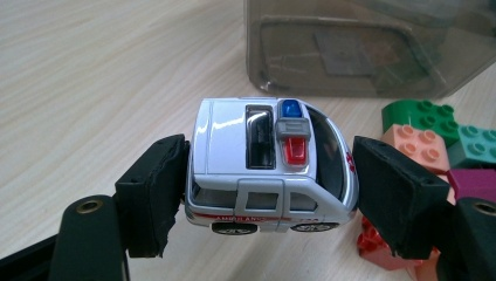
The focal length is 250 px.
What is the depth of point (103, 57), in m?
0.242
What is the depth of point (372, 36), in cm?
16.6
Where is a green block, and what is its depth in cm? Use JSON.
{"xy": [427, 116], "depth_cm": 19.9}
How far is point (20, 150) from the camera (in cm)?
18.3
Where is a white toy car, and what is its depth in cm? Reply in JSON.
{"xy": [273, 180], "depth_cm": 7.6}
